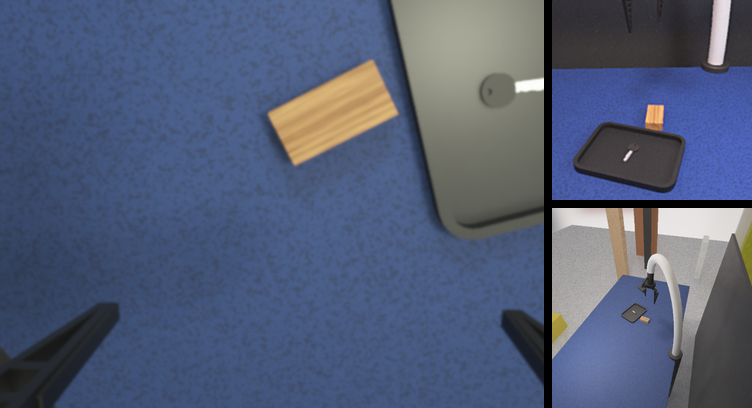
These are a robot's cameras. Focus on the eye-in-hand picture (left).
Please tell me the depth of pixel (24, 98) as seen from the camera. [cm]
Its depth is about 32.3 cm.
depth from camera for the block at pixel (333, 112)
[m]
About 0.293 m from the camera.
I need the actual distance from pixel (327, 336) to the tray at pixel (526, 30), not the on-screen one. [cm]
About 24.6 cm, straight-line.
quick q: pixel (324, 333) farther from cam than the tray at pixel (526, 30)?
yep
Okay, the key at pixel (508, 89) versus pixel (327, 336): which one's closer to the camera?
I'd say the key at pixel (508, 89).
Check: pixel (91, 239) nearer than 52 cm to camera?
yep
